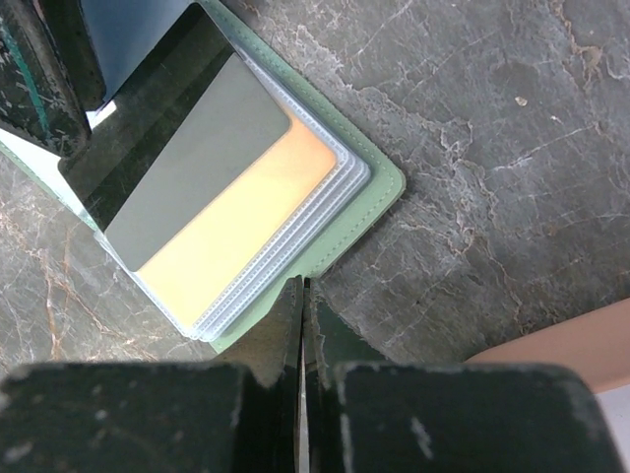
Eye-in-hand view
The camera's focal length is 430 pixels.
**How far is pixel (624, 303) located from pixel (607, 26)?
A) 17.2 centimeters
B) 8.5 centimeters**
B) 8.5 centimeters

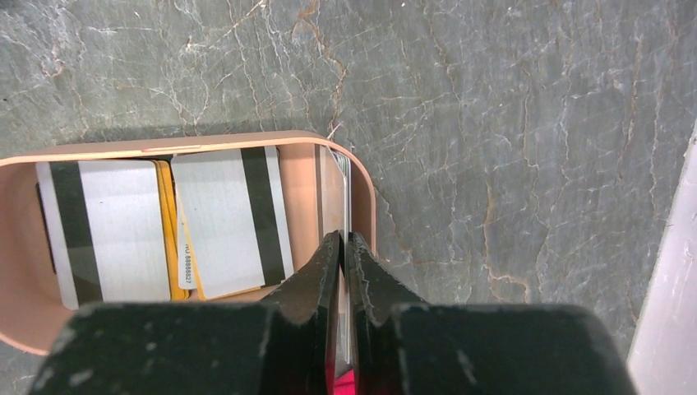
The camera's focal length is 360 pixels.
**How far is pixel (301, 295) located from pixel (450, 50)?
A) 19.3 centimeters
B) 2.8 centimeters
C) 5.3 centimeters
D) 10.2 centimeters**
A) 19.3 centimeters

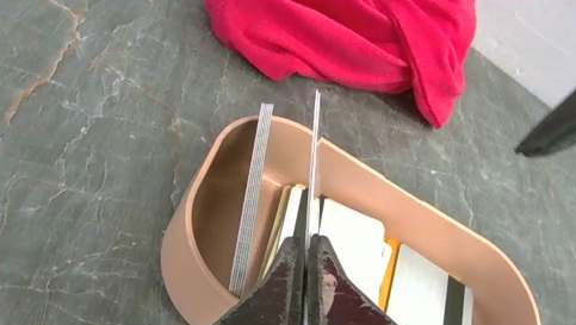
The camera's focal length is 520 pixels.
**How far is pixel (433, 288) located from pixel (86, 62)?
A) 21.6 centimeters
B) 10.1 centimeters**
A) 21.6 centimeters

